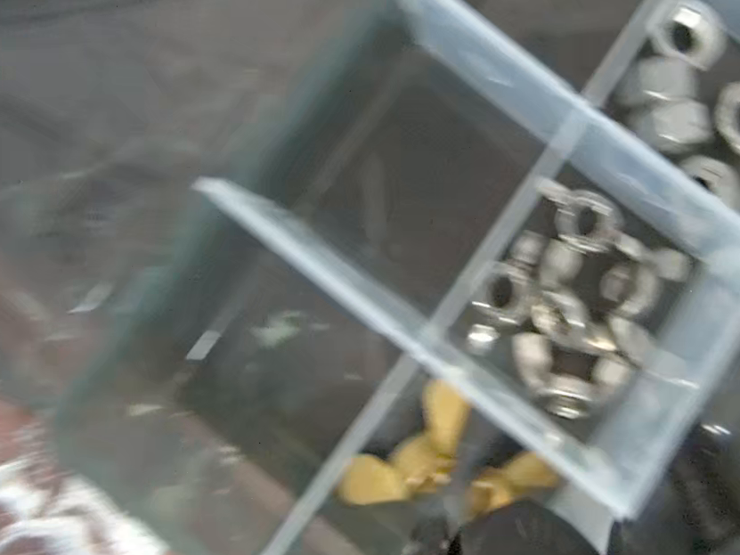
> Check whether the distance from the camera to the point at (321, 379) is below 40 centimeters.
yep
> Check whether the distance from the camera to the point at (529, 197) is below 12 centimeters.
nope
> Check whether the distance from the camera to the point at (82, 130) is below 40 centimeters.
yep
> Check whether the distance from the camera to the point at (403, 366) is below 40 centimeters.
yep
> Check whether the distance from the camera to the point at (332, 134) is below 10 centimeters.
nope
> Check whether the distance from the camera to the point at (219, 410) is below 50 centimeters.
yep
